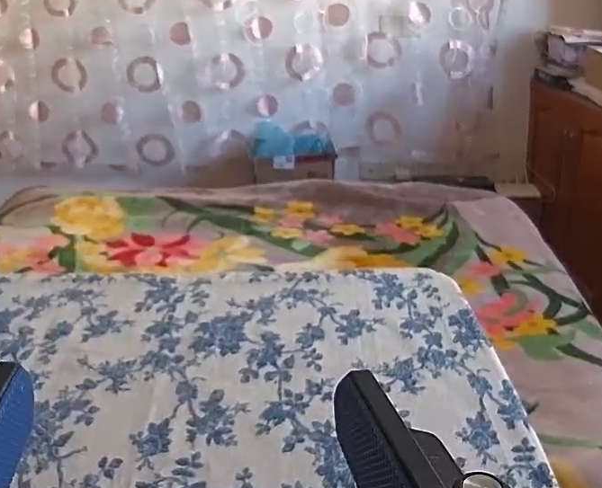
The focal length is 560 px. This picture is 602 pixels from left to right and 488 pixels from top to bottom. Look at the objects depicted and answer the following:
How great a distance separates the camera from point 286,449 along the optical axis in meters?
0.351

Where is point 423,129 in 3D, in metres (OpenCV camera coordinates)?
(0.501, -0.447, 2.157)

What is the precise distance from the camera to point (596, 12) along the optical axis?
6.513ft

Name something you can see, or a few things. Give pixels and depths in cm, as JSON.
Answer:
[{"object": "bed", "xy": [198, 424], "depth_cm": 37.1}]

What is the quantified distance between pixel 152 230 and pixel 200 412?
3.353ft

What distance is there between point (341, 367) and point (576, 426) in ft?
1.604

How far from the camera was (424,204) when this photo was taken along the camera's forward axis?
4.791 feet

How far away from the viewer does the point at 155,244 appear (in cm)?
127.8

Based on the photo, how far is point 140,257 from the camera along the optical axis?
3.949 ft

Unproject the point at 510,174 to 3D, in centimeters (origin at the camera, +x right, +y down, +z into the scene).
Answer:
(90.9, -28.3, 224.6)

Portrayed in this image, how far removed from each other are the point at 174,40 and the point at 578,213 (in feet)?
5.397

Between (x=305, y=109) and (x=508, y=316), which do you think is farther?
(x=305, y=109)

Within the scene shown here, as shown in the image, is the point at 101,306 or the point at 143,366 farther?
the point at 101,306

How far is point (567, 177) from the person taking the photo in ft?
6.185

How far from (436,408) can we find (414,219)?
1032mm

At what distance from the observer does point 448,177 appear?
7.243 feet

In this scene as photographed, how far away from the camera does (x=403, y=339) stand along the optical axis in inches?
18.27

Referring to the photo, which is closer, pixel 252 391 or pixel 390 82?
pixel 252 391
